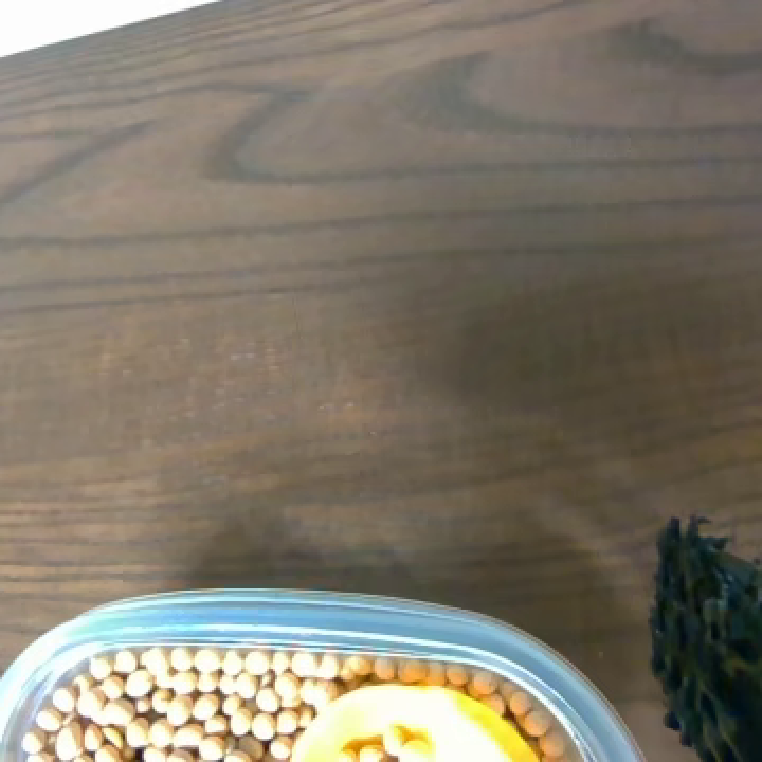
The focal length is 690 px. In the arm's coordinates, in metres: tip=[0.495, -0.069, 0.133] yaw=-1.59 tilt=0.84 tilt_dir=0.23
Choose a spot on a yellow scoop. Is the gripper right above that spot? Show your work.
Yellow scoop: pixel (430, 712)
Spot straight below the gripper: (368, 639)
Offset right in the image ≈ 0.012 m
Offset up in the image ≈ -0.017 m
Image right, in the arm's axes = (cos(yaw), sin(yaw)) = (cos(-1.59), sin(-1.59)) = (-0.019, -1.000)
Image up, in the arm's axes = (-sin(yaw), cos(yaw)) = (1.000, -0.019)
Move = offset right × image right + offset up × image up = 0.012 × (-0.019, -1.000) + (-0.017) × (1.000, -0.019) = (-0.017, -0.012) m
Target = tip + move = (0.495, -0.069) + (-0.017, -0.012) = (0.478, -0.081) m
Length of the move = √((-0.017)² + (-0.012)²) = 0.021 m
Lined up (within 0.02 m)? 0.021 ≥ 0.02, so no
